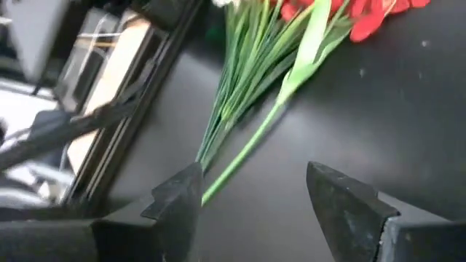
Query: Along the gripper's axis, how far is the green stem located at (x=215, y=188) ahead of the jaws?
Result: 12.9 centimetres
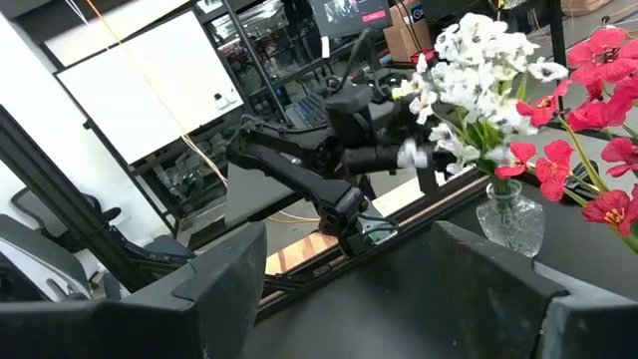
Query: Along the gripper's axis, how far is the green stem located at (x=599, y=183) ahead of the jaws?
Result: 8.7 centimetres
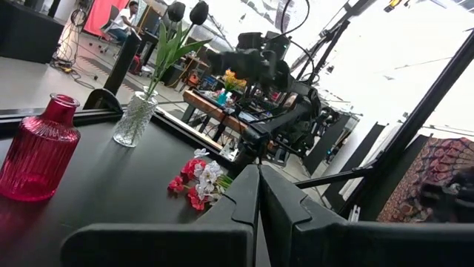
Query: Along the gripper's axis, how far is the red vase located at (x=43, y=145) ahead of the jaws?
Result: 15.3 centimetres
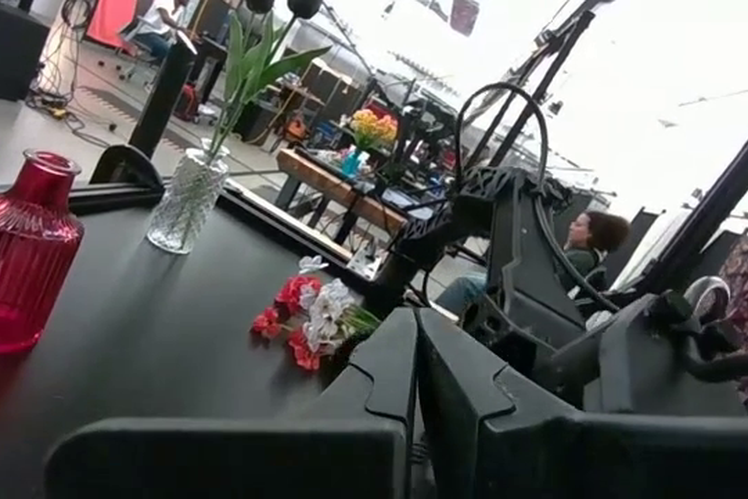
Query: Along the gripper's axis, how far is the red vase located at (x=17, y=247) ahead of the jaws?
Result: 15.6 centimetres
